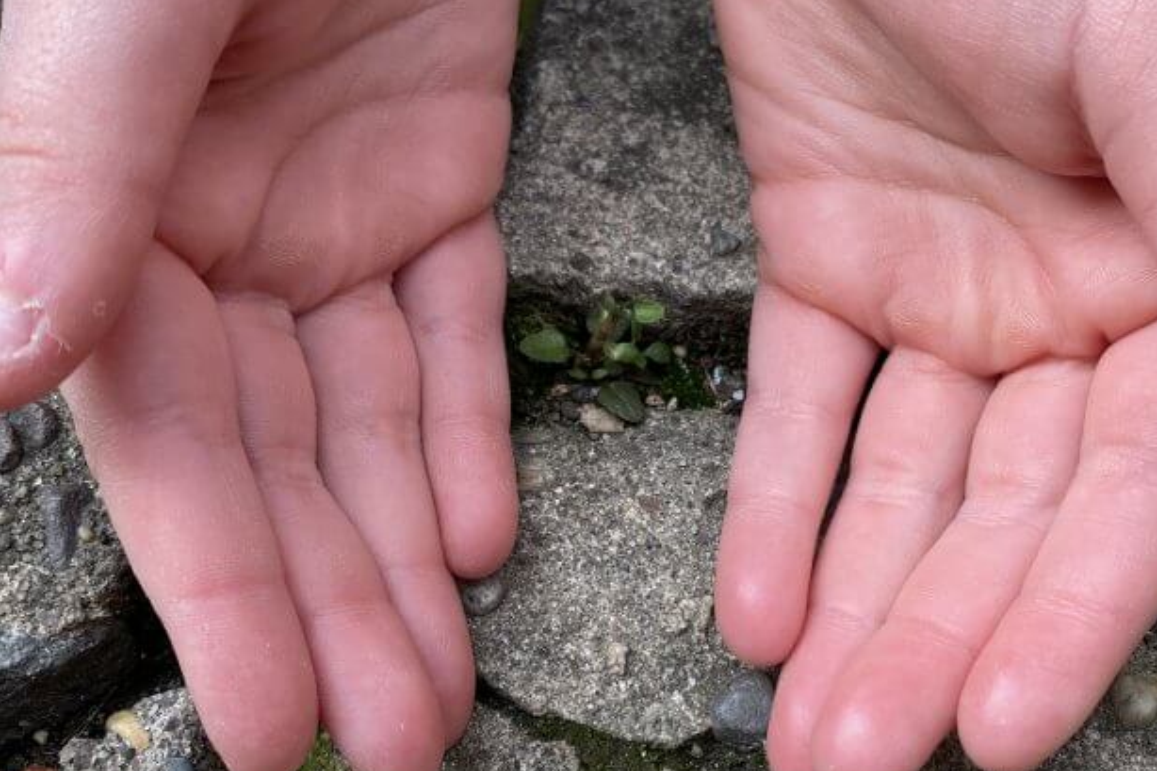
**Question:** Depth of the small green plant seen at (609, 353) from the viewer?
A: 37.9 cm
B: 18.0 cm
**Answer:** A

**Question:** From end to end, how long is the small green plant seen at (609, 353)?
**Answer:** 2.4 cm

